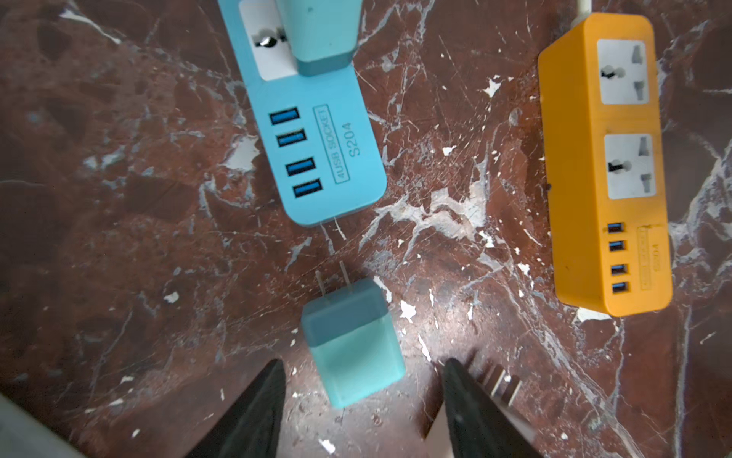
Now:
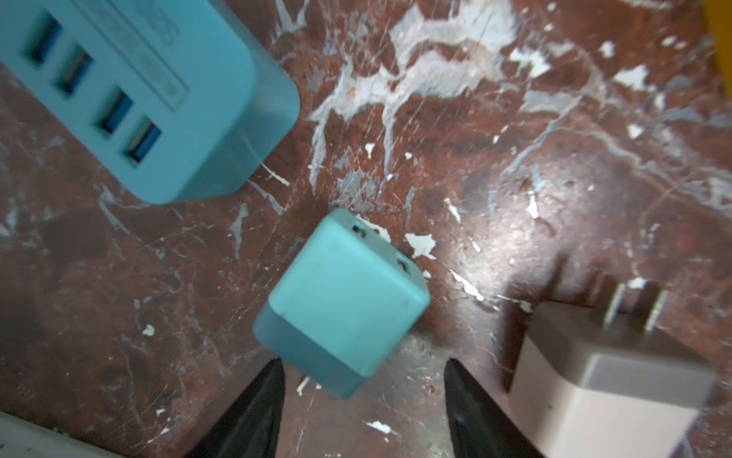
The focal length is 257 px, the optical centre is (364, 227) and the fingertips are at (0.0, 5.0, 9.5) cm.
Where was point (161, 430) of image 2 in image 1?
[112, 401]
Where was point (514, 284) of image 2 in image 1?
[449, 357]
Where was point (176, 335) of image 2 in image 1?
[196, 310]
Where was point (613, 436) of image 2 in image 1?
out of view
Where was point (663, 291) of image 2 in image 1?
[519, 385]
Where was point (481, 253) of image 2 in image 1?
[437, 330]
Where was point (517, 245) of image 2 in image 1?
[457, 332]
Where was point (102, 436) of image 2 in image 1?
[30, 390]
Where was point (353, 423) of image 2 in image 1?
[308, 438]
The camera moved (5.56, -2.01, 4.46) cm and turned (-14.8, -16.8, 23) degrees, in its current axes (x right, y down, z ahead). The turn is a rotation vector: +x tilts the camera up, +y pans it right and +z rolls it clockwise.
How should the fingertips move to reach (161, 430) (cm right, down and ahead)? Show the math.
In image 1: (112, 401)
Lens distortion: small
With the camera's turn undone = (112, 401) rotated by (14.8, 16.8, -23) degrees = (298, 346)
Shift in x = 298 − 161 = 137 px
Pixels from centre = 298 − 364 = -66 px
Depth = (focal length × move right − pixels from centre × move ahead) / shift = (257 × 5.56 − (-66) × 4.46) / 137 = (1428.92 − (-294.36)) / 137 = 1723.28 / 137 = 12.6 cm
Right of the camera ≈ -10.0 cm
Down from the camera ≈ 9.4 cm
From the fingertips = (right, down, depth) − fingertips = (-10.0, 9.4, 12.6) − (0.0, 5.0, 9.5) = (-10.0, 4.4, 3.1) cm
Between the fingers? no
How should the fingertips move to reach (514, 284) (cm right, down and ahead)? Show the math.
In image 1: (449, 357)
Lens distortion: small
With the camera's turn undone = (449, 357) rotated by (14.8, 16.8, -23) degrees = (570, 236)
Shift in x = 570 − 514 = 56 px
Pixels from centre = 570 − 364 = 206 px
Depth = (focal length × move right − pixels from centre × move ahead) / shift = (257 × 5.56 − 206 × 4.46) / 56 = (1428.92 − 918.76) / 56 = 510.16 / 56 = 9.1 cm
Right of the camera = (x − centre x) × depth / focal length = (514 − 364) × 9.1 / 257 = 5.3 cm
Down from the camera = (y − centre y) × depth / focal length = (284 − 227) × 9.1 / 257 = 2.0 cm
From the fingertips = (right, down, depth) − fingertips = (5.3, 2.0, 9.1) − (0.0, 5.0, 9.5) = (5.3, -3.0, -0.4) cm
Between the fingers? no
